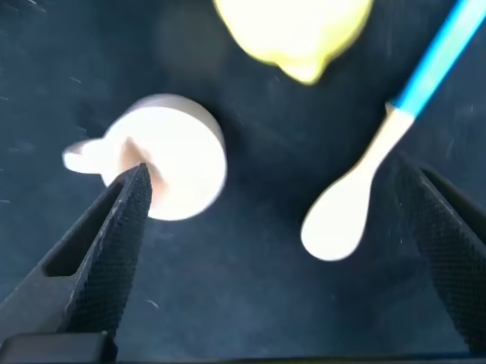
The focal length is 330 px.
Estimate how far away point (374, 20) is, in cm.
16.6
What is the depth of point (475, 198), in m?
0.219
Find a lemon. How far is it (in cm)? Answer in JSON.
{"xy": [294, 30], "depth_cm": 11.8}
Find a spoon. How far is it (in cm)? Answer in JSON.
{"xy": [352, 202], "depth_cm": 20.7}
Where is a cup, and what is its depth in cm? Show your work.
Position in the image: (165, 156)
Opposite edges: (112, 124), (222, 188)
Apparent size = √((222 − 112)² + (188 − 124)²) = 127 px
Real size ≈ 5.7 cm
Distance = focal length × real size ÷ apparent size = 330 × 5.7 ÷ 127 = 14.8 cm
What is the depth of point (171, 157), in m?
0.153
